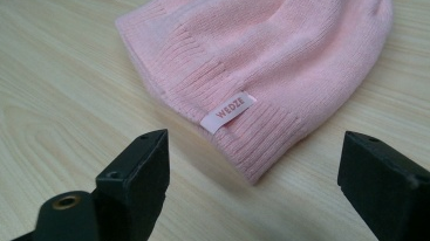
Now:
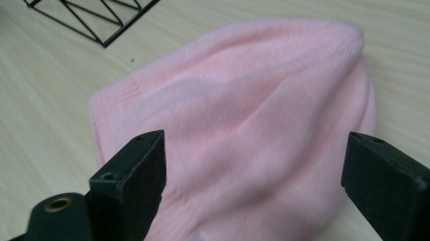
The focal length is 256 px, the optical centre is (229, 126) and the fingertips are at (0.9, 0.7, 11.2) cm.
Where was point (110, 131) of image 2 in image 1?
[141, 38]
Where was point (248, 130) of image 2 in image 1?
[280, 18]
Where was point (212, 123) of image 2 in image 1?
[244, 16]
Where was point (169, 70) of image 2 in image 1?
out of view
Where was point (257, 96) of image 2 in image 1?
out of view
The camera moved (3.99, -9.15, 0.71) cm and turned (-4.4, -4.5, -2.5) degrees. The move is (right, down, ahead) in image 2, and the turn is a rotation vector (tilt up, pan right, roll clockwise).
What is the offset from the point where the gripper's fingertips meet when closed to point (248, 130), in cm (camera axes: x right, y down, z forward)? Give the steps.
Match in image 1: (280, 18)
Lens distortion: small
With the camera's turn undone = (280, 18) rotated by (4.4, 4.5, 2.5) degrees = (309, -6)
Shift in y = -6 - 130 = -136 px
Pixels from centre = -6 - 126 = -132 px
Depth = (focal length * move down - pixels from centre * move ahead) / shift = (256 * (-9.15) - (-132) * 0.71) / (-136) = (-2342.4 - (-93.72)) / (-136) = -2248.68 / (-136) = 16.5 cm
Right of the camera = (x - centre x) * depth / focal length = (248 - 229) * 16.5 / 256 = 1.2 cm
Down from the camera = (y - centre y) * depth / focal length = (130 - 126) * 16.5 / 256 = 0.3 cm
From the fingertips = (right, down, depth) - fingertips = (1.2, 0.3, 16.5) - (0.9, 0.7, 11.2) = (0.3, -0.4, 5.3) cm
Would the fingertips close on that exact spot? no
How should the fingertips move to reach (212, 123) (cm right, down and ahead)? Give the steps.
Match in image 1: (244, 16)
Lens distortion: small
With the camera's turn undone = (244, 16) rotated by (4.4, 4.5, 2.5) degrees = (271, -8)
Shift in y = -8 - 123 = -131 px
Pixels from centre = -8 - 126 = -134 px
Depth = (focal length * move down - pixels from centre * move ahead) / shift = (256 * (-9.15) - (-134) * 0.71) / (-131) = (-2342.4 - (-95.14)) / (-131) = -2247.26 / (-131) = 17.2 cm
Right of the camera = (x - centre x) * depth / focal length = (212 - 229) * 17.2 / 256 = -1.1 cm
Down from the camera = (y - centre y) * depth / focal length = (123 - 126) * 17.2 / 256 = -0.2 cm
From the fingertips = (right, down, depth) - fingertips = (-1.1, -0.2, 17.2) - (0.9, 0.7, 11.2) = (-2.0, -0.9, 6.0) cm
Would the fingertips close on that exact spot? no
